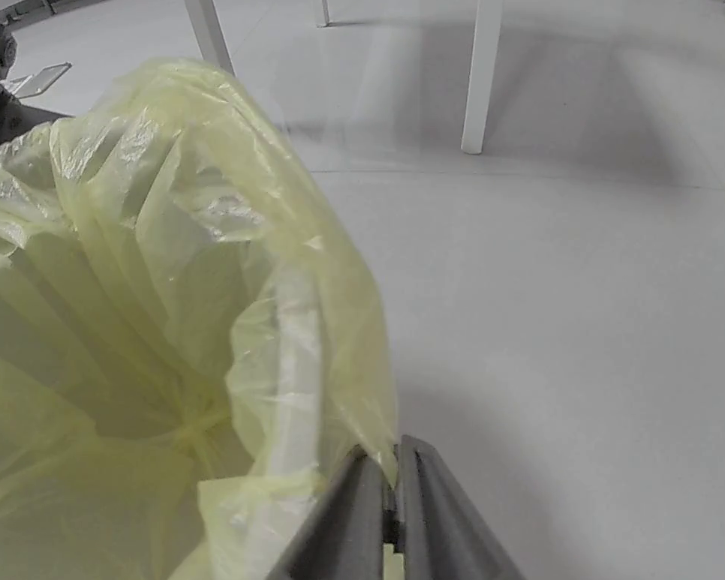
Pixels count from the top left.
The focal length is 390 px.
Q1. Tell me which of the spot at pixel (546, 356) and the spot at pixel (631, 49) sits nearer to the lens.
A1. the spot at pixel (546, 356)

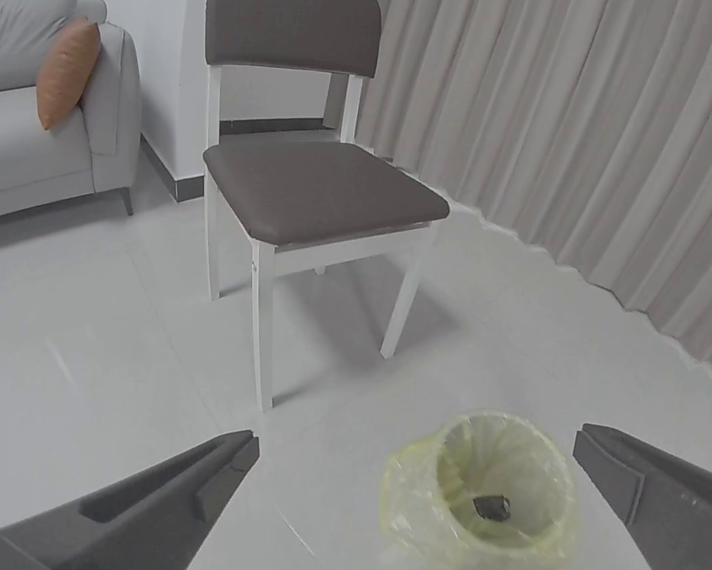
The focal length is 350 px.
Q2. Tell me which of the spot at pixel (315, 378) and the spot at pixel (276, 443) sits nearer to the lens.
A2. the spot at pixel (276, 443)

